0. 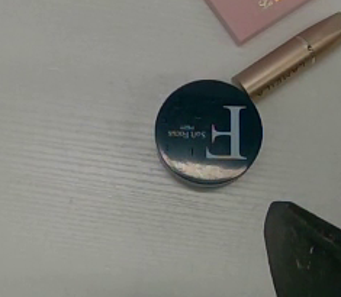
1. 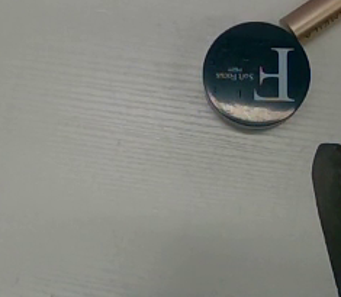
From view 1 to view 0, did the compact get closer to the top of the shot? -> no
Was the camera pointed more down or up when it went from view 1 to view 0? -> up
